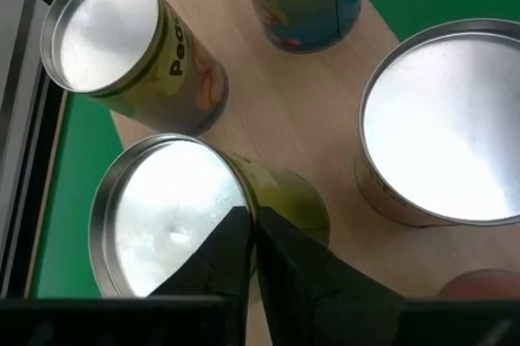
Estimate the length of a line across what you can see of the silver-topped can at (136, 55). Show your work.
True size ~ 5.9 cm
Endpoints: (89, 95), (180, 20)
Size in pixels = sqrt((180 - 89)**2 + (95 - 20)**2) = 118 px
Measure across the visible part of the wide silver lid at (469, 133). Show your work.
True size ~ 6.6 cm
Endpoints: (469, 20), (469, 222)
Size in pixels = 222 - 20 = 202 px
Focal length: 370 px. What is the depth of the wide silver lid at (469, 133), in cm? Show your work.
Distance = focal length * true size / size in pixels = 370 * 6.6 / 202 = 12.1 cm
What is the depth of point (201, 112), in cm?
23.2
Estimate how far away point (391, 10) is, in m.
0.268
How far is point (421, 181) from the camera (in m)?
0.117
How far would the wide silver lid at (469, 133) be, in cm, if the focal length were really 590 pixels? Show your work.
Distance = focal length * true size / size in pixels = 590 * 6.6 / 202 = 19.3 cm
